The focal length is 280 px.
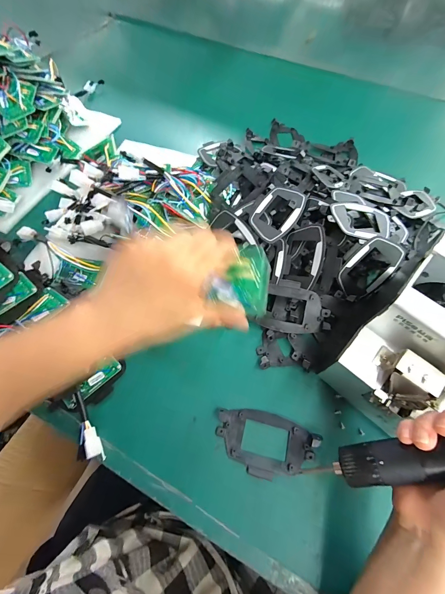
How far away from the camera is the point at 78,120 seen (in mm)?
584

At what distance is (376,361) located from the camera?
301mm

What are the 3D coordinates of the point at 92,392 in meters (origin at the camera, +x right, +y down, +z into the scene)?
(-0.164, 0.121, 0.351)

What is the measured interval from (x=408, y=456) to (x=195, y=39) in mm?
975

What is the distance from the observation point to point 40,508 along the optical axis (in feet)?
1.946

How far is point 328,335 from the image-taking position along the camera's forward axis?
0.385 metres

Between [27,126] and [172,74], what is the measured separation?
0.450 m

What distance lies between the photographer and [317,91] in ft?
2.754

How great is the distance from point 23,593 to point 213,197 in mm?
469

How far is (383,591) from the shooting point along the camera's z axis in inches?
8.89

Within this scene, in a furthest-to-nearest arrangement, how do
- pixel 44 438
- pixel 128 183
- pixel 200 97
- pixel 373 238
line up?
pixel 200 97
pixel 44 438
pixel 128 183
pixel 373 238

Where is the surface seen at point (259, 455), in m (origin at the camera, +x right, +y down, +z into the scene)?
(0.044, 0.187, 0.327)

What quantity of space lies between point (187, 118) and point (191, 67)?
120mm

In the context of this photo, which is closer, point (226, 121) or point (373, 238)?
point (373, 238)

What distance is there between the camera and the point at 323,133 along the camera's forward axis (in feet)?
2.924

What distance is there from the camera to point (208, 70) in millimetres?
785

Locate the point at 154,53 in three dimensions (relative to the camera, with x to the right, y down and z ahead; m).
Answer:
(-0.172, -0.613, 0.699)

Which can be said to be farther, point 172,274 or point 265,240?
point 265,240

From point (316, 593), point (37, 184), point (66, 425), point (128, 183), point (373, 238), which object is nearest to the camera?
point (316, 593)

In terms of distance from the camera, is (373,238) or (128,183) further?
(128,183)

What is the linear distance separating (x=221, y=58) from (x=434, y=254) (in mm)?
821

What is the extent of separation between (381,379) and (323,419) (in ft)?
0.312

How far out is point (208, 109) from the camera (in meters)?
0.847
